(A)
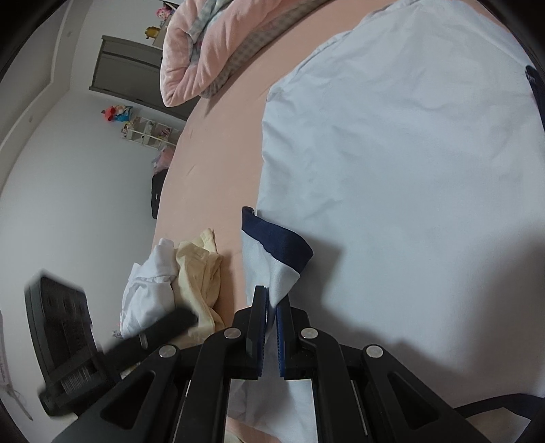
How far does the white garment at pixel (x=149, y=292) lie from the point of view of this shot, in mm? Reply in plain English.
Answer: Close to 212 millimetres.
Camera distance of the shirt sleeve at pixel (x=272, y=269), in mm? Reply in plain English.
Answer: Its depth is about 127 millimetres.
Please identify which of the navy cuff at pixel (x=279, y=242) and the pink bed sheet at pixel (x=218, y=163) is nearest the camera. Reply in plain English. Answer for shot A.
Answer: That's the navy cuff.
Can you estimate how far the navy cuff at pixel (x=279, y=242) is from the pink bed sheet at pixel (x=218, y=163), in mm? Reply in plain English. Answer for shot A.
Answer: Around 355 millimetres.
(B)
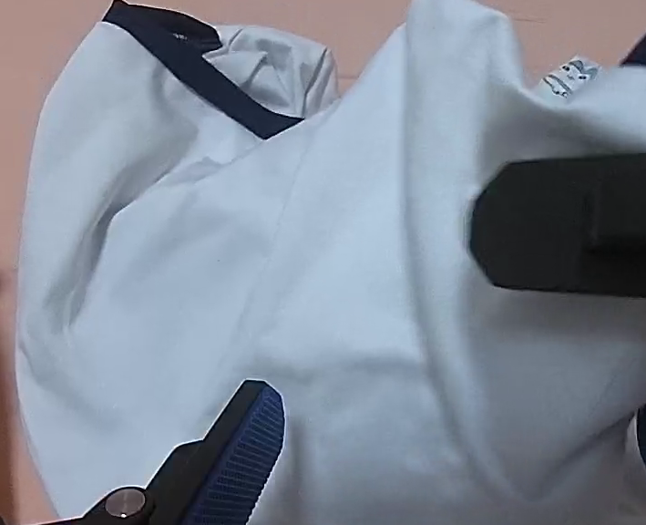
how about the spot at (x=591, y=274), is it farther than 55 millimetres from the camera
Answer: yes
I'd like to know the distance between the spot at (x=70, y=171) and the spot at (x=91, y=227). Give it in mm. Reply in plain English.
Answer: I get 26 millimetres.
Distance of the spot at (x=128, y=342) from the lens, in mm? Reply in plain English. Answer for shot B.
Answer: Close to 207 millimetres.
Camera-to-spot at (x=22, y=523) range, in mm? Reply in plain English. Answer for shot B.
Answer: The camera is 201 millimetres from the spot at (x=22, y=523).
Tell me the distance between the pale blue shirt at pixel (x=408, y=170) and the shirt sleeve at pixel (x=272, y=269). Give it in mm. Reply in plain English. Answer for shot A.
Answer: 111 millimetres or so.
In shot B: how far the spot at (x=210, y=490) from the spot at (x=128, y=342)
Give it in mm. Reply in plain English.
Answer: Roughly 132 millimetres in a straight line.
